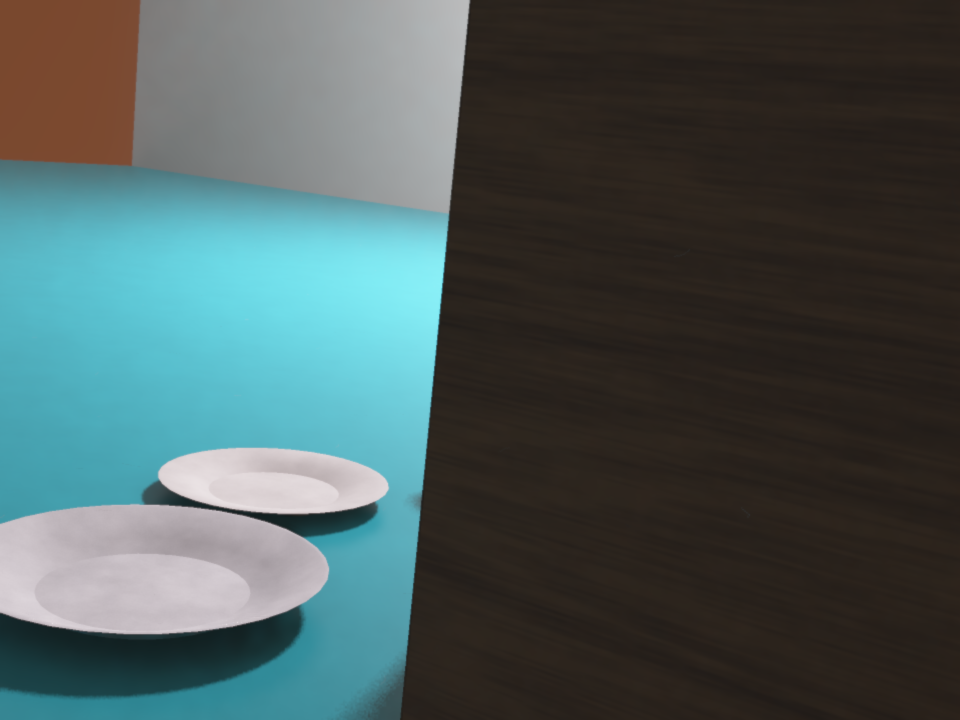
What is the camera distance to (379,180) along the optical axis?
5013 millimetres

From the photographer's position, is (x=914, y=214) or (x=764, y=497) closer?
(x=914, y=214)

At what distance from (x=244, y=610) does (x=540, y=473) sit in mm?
384

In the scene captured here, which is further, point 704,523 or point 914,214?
point 704,523

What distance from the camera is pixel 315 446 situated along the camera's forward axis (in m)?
1.234

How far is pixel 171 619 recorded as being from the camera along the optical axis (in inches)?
30.62

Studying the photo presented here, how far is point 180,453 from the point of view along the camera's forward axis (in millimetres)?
1161

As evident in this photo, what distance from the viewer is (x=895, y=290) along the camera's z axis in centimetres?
39.7

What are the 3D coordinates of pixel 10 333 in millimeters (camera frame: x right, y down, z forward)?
(-611, -34, 1638)

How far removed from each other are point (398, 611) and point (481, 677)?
1.134 feet

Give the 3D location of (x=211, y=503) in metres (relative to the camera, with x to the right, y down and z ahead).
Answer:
(-0.208, 0.111, 0.977)

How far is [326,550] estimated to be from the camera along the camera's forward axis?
942 millimetres

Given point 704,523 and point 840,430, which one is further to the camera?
point 704,523

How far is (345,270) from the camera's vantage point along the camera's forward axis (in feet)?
8.814

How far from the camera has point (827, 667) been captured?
0.421 metres

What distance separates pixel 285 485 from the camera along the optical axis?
1081mm

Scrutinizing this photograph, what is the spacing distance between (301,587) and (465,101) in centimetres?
43.0

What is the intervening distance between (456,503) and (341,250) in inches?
103.38

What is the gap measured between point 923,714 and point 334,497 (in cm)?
70.9

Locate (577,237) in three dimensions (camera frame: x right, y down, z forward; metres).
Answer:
(0.035, -0.045, 0.458)

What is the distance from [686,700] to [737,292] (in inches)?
5.80
